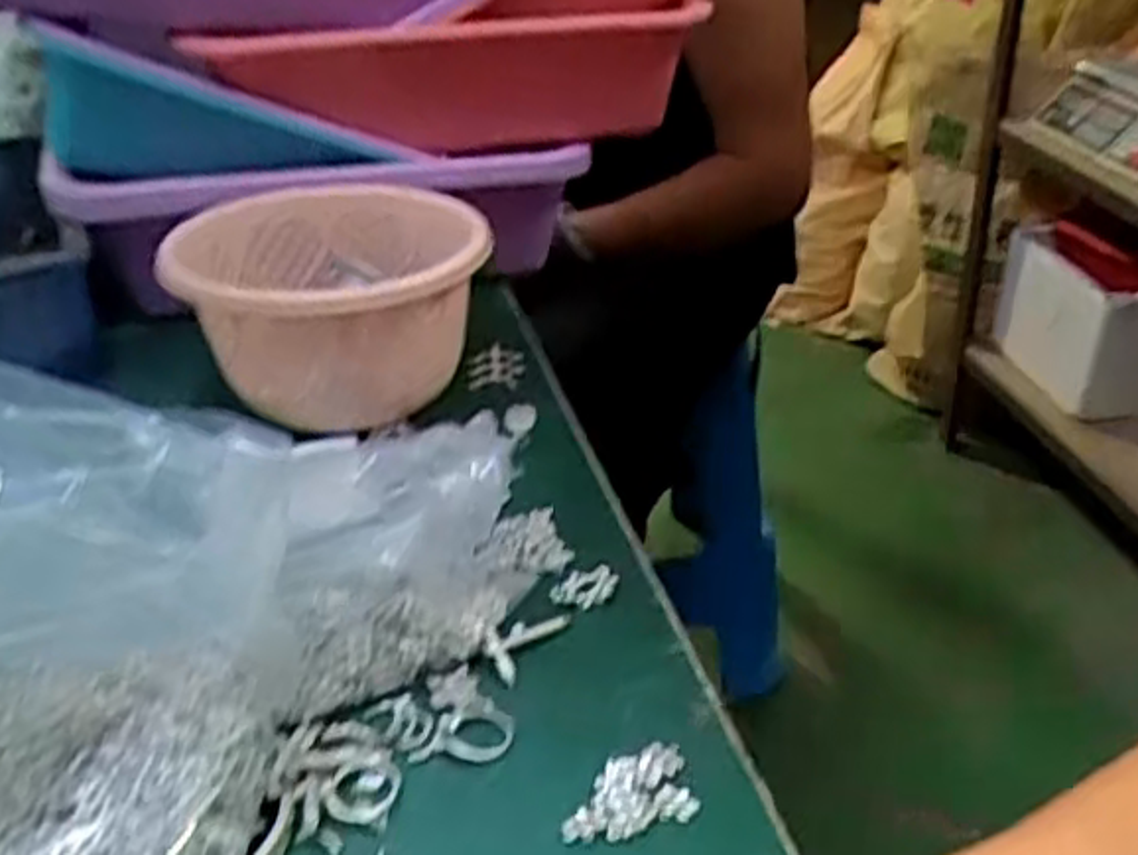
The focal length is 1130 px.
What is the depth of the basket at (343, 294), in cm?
57.9
